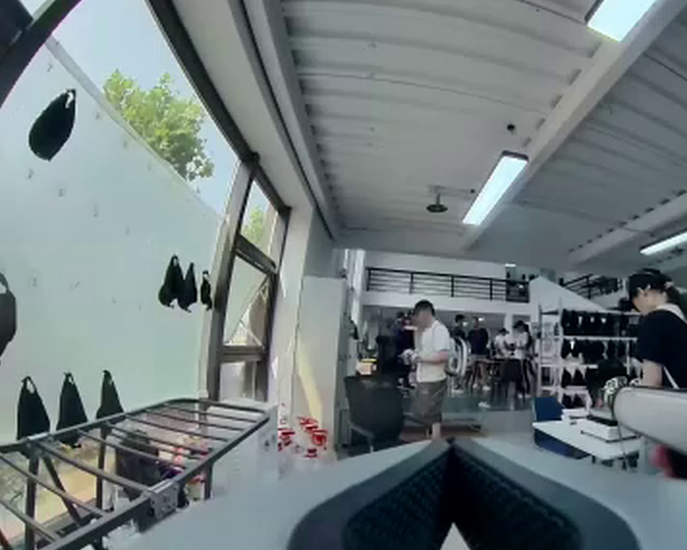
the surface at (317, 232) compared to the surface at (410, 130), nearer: surface at (410, 130)
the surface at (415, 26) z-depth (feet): 5
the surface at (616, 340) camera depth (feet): 10
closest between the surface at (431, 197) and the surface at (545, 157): surface at (545, 157)
